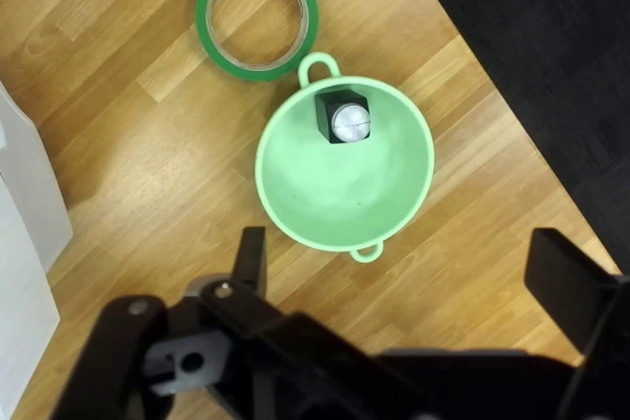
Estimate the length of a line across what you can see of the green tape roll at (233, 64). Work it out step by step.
Real size ≈ 9.8 cm
Edges: (195, 16), (317, 16)
Size in pixels = 317 - 195 = 122 px
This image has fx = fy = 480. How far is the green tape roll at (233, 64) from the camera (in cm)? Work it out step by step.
Distance = focal length · real size / size in pixels = 480 · 9.8 / 122 = 38.6 cm
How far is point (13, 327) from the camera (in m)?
0.195
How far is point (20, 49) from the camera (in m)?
0.392
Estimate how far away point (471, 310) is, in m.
0.540
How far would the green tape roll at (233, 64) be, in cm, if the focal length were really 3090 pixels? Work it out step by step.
Distance = focal length · real size / size in pixels = 3090 · 9.8 / 122 = 248.2 cm
